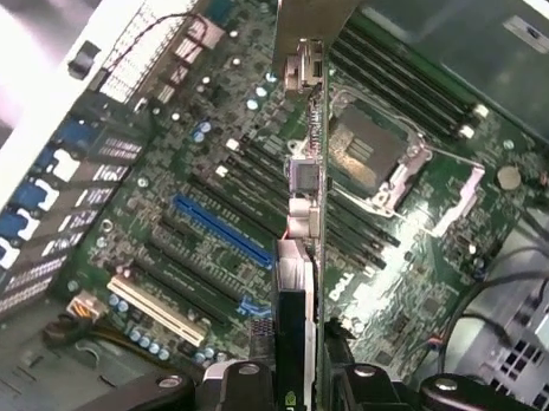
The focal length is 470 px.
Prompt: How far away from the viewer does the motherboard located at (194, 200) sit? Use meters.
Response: 0.375 m

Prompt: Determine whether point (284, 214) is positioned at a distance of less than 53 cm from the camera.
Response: yes

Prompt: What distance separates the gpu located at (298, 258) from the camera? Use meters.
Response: 0.143 m

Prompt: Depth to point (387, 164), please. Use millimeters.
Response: 375 mm

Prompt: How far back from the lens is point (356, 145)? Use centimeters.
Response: 37.6 cm

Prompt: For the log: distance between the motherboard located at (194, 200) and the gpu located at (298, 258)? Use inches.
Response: 9.6 in

